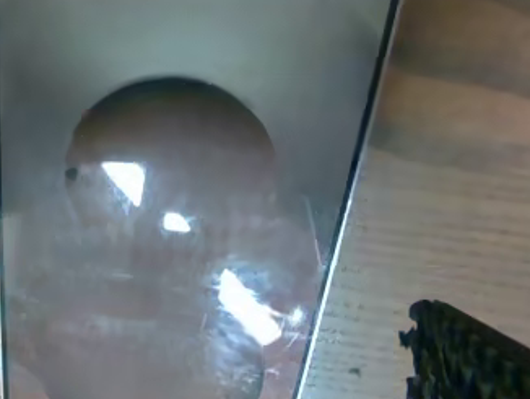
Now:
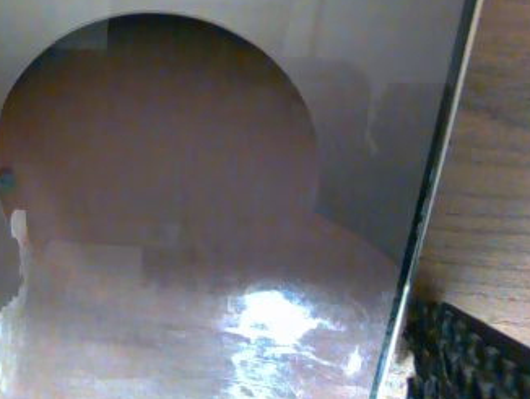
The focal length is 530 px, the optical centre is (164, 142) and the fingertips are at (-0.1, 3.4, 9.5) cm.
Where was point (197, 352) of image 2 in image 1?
[189, 302]
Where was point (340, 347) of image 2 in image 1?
[287, 303]
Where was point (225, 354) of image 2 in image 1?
[208, 304]
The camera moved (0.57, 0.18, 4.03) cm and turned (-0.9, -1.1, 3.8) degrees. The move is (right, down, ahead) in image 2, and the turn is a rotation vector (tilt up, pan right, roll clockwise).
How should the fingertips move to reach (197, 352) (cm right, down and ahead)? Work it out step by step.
In image 1: (189, 302)
Lens distortion: small
With the camera's turn undone = (189, 302) rotated by (0.9, 1.1, -3.8) degrees = (209, 291)
Parallax in y = 291 − 352 = -61 px
Pixels from centre = 291 − 142 = 149 px
Depth = (focal length × move down − pixels from centre × move ahead) ÷ parallax = (530 × 0.18 − 149 × 4.03) ÷ (-61) = (95.4 − 600.47) ÷ (-61) = -505.07 ÷ (-61) = 8.3 cm
Right of the camera = (x − centre x) × depth ÷ focal length = (197 − 164) × 8.3 ÷ 530 = 0.5 cm
Down from the camera = (y − centre y) × depth ÷ focal length = (352 − 142) × 8.3 ÷ 530 = 3.3 cm
From the fingertips = (right, down, depth) − fingertips = (0.5, 3.3, 8.3) − (-0.1, 3.4, 9.5) = (0.6, -0.1, -1.2) cm
Is that point where the fingertips would close? yes
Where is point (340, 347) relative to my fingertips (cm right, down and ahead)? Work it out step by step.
In image 1: (287, 303)
Lens distortion: small
With the camera's turn undone = (287, 303) rotated by (0.9, 1.1, -3.8) degrees = (307, 286)
Parallax in y = 286 − 347 = -61 px
Pixels from centre = 286 − 142 = 144 px
Depth = (focal length × move down − pixels from centre × move ahead) ÷ parallax = (530 × 0.18 − 144 × 4.03) ÷ (-61) = (95.4 − 580.32) ÷ (-61) = -484.92 ÷ (-61) = 7.9 cm
Right of the camera = (x − centre x) × depth ÷ focal length = (340 − 164) × 7.9 ÷ 530 = 2.6 cm
Down from the camera = (y − centre y) × depth ÷ focal length = (347 − 142) × 7.9 ÷ 530 = 3.1 cm
From the fingertips = (right, down, depth) − fingertips = (2.6, 3.1, 7.9) − (-0.1, 3.4, 9.5) = (2.7, -0.3, -1.6) cm
Is that point where the fingertips would close? maybe
